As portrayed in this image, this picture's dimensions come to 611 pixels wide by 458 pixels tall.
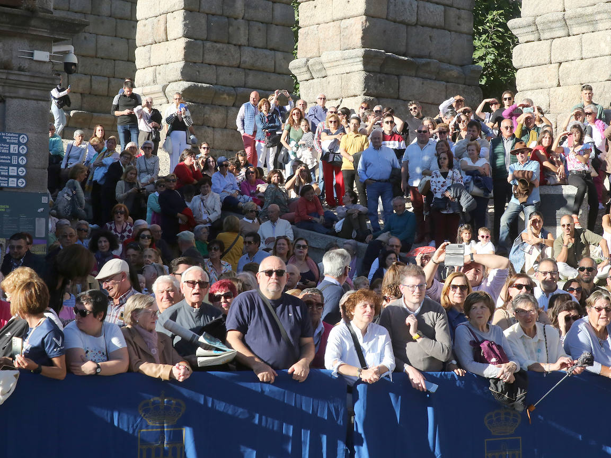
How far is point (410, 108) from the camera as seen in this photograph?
103 feet

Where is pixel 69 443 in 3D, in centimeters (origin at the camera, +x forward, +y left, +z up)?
(1102, 134, -122)

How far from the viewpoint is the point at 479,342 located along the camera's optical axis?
528 inches

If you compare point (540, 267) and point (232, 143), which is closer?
point (540, 267)

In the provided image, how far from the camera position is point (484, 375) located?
13185mm

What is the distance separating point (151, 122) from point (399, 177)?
7.33m

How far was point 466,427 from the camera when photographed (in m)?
13.0

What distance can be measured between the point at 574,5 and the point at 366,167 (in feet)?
22.5

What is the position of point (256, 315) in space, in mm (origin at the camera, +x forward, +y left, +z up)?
(12731, 321, -568)

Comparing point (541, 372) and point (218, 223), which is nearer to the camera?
point (541, 372)

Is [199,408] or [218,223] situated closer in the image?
[199,408]

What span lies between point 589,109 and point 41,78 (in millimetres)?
11920

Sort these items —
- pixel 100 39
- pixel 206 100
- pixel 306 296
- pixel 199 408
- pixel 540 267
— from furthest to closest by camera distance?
pixel 100 39 → pixel 206 100 → pixel 540 267 → pixel 306 296 → pixel 199 408

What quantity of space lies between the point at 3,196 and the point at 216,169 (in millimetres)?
10125

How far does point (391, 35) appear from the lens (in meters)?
33.9

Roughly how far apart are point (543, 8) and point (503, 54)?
2798 centimetres

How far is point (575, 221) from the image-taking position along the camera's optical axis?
2396cm

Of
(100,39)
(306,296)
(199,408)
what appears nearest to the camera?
(199,408)

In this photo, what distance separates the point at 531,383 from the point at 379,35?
806 inches

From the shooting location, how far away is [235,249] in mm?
23144

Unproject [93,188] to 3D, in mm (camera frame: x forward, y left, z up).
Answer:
(25808, 2834, 537)

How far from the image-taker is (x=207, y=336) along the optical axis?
12.2 m

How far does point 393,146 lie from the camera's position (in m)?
28.3
